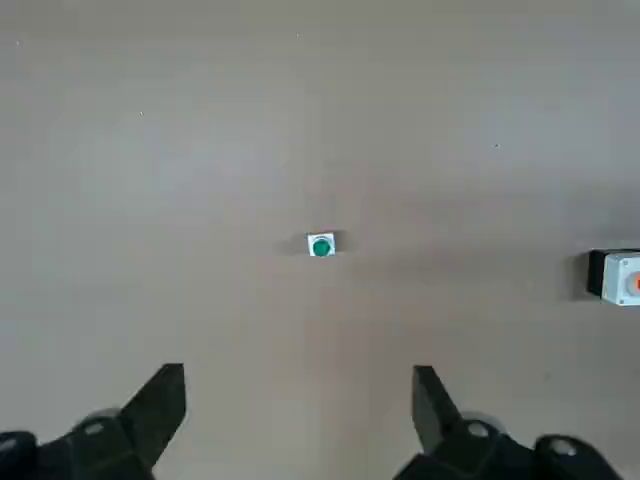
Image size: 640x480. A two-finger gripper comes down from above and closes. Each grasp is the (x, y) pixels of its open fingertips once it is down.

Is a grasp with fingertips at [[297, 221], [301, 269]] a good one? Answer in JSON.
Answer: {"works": false, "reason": "misses"}

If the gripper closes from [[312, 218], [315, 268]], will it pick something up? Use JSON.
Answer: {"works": true}

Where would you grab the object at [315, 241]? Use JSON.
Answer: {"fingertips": [[321, 227], [322, 259]]}

